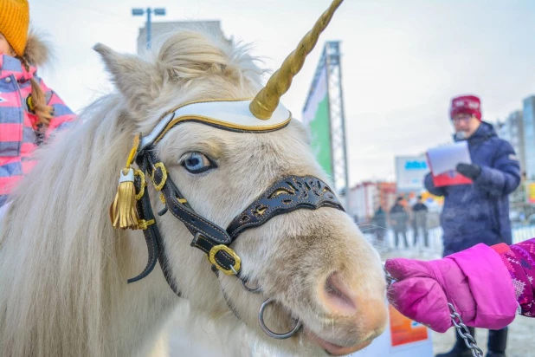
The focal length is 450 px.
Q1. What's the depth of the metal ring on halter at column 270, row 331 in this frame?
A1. Approx. 52.2cm

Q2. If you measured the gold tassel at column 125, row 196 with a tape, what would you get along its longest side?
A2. Approx. 12.4cm

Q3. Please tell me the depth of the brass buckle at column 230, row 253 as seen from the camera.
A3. Approx. 54.1cm

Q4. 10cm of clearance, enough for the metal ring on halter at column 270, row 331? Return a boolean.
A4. True

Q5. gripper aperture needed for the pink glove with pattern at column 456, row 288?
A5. Approx. 10.3cm

